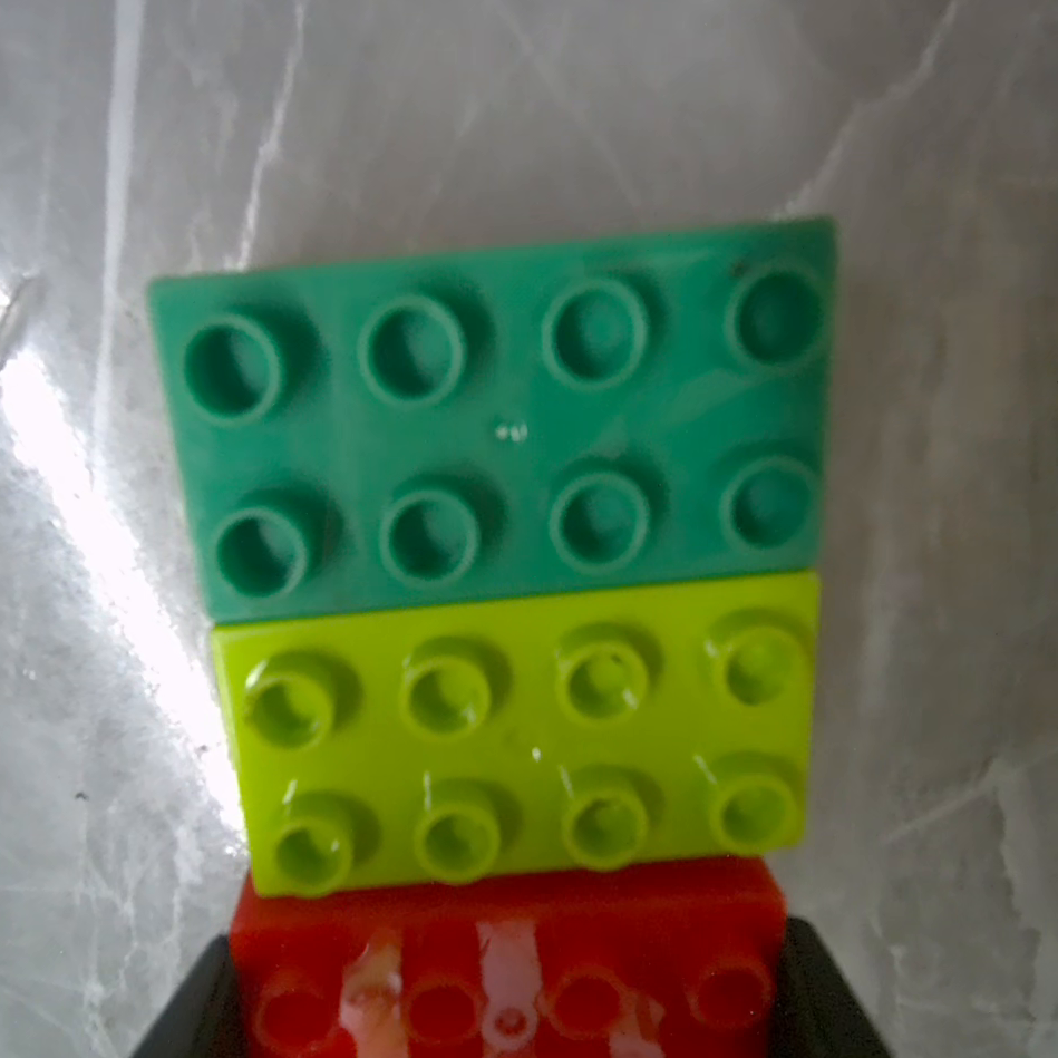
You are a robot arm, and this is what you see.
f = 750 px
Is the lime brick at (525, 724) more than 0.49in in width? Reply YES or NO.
YES

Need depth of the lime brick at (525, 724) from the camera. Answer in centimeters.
7.7cm from the camera.

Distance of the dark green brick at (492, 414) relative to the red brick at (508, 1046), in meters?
The distance is about 0.067m.

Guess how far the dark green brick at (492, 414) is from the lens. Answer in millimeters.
I'd say 69mm.

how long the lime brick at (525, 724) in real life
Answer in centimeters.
I make the lime brick at (525, 724) about 6.0cm.

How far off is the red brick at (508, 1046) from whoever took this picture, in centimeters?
I'd estimate 8.6cm.

